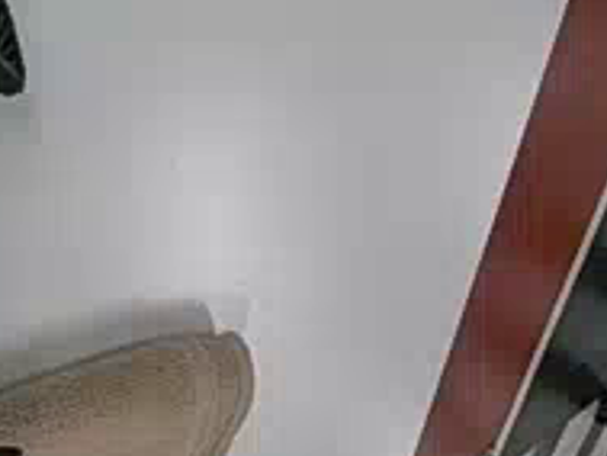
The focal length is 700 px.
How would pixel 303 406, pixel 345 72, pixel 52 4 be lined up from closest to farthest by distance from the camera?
pixel 52 4 < pixel 345 72 < pixel 303 406

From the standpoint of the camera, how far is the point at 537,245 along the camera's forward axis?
9.148 ft

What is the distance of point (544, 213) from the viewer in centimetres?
268.9

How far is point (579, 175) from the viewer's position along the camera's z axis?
2.733 meters

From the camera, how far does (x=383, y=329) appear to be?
452mm

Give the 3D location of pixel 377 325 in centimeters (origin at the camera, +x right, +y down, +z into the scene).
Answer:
(4.7, 6.3, 44.3)

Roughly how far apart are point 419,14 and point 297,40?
7.4 centimetres

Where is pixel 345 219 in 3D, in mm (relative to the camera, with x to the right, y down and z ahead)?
(22, -4, 373)

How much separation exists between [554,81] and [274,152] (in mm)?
2136

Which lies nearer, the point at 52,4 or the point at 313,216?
the point at 52,4

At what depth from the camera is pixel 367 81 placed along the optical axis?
33.6 centimetres

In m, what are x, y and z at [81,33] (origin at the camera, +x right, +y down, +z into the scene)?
(-0.074, -0.065, 0.237)

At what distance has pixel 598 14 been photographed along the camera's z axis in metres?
2.238

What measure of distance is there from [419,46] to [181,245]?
0.498 feet

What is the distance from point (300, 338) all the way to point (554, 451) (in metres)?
4.716

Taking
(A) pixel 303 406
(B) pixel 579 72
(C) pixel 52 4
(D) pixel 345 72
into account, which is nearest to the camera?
(C) pixel 52 4

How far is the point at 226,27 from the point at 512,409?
3.626 meters

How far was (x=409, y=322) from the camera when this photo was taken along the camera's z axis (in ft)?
1.537

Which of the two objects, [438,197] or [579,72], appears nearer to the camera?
[438,197]

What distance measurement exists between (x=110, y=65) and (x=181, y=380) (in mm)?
149

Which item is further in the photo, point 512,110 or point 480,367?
point 480,367

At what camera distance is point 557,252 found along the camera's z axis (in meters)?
2.966

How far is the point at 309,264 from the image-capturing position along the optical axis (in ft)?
1.219
